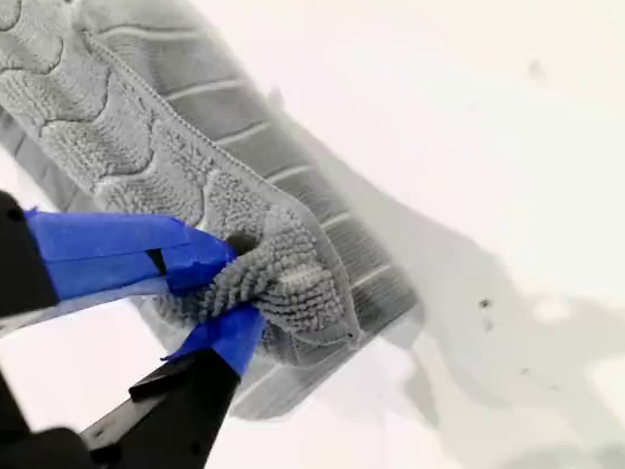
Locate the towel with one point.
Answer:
(139,103)

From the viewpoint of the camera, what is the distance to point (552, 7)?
15.8cm

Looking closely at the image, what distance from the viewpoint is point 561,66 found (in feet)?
0.53

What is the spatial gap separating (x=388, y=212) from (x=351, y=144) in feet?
0.10

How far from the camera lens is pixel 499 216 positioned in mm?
183

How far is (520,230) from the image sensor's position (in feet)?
0.59

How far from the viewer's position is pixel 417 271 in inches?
7.93

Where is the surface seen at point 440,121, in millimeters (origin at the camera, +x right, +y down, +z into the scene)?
(44, -39, 181)

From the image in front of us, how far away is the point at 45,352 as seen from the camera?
13.00 inches

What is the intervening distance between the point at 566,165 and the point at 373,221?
69mm

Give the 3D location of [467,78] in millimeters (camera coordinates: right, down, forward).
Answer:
(52, -52, 174)

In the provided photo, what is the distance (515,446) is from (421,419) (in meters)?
0.04

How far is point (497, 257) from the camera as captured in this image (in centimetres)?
18.7

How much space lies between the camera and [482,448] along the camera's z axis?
0.21 meters

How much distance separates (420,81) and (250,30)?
7.1cm
